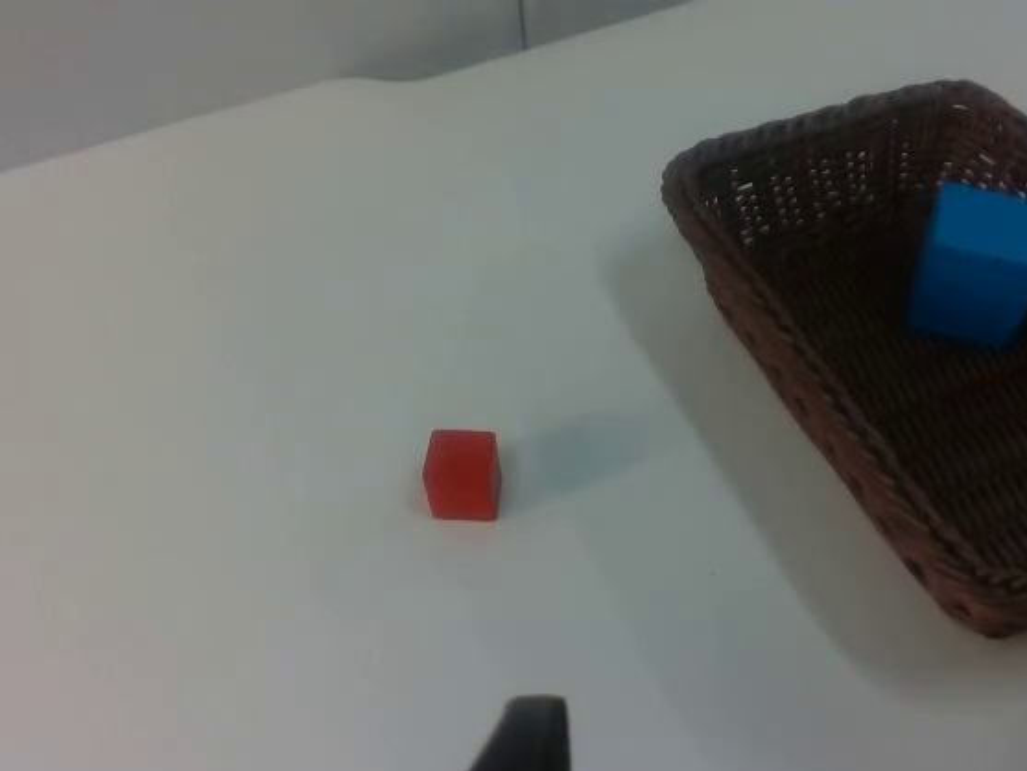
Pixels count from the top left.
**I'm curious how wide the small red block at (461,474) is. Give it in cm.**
Approximately 3.1 centimeters.

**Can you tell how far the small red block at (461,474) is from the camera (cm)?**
Approximately 47.8 centimeters.

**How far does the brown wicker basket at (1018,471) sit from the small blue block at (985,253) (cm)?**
Approximately 9.7 centimeters.

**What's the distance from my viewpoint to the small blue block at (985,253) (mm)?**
Approximately 502 millimeters.

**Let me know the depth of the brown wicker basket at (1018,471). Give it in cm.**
Approximately 49.3 centimeters.

